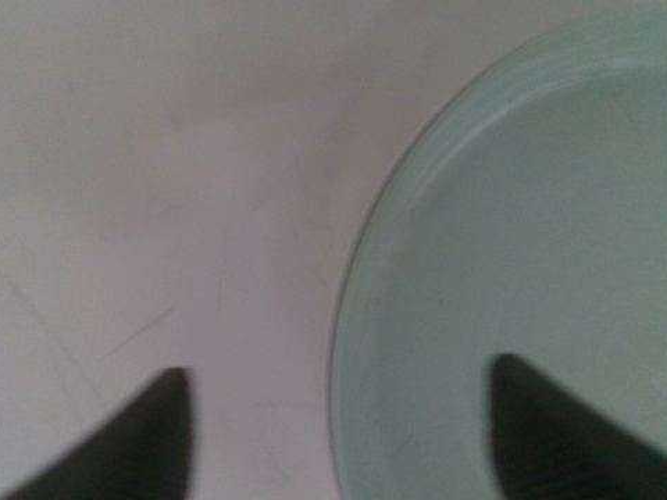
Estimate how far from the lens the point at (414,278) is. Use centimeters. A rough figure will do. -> The point at (414,278) sits about 17 centimeters away.
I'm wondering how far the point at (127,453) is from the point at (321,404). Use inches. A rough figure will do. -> 4 inches
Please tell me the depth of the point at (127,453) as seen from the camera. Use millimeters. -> About 85 millimeters from the camera.
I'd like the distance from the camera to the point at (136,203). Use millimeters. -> Approximately 165 millimeters.
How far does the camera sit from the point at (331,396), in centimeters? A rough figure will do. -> The camera is 17 centimeters from the point at (331,396).
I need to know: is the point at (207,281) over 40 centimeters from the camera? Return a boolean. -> False
